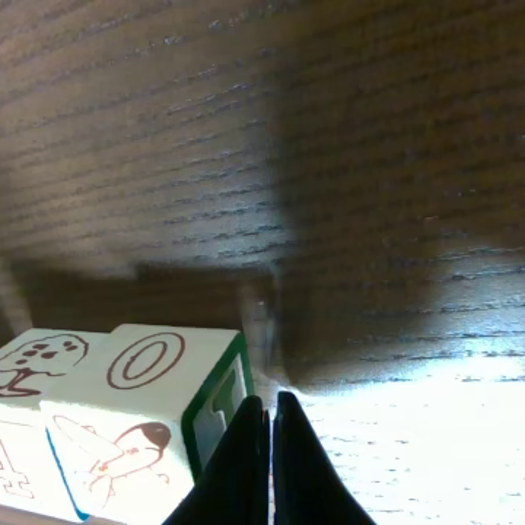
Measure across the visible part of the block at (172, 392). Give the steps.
True size ~ 4.5 cm
Edges: (70, 488), (238, 332)
Size in the image = sqrt((238 - 70)**2 + (488 - 332)**2) = 229 px
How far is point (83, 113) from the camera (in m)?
0.095
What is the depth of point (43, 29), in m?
0.091
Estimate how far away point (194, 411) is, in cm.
8.2
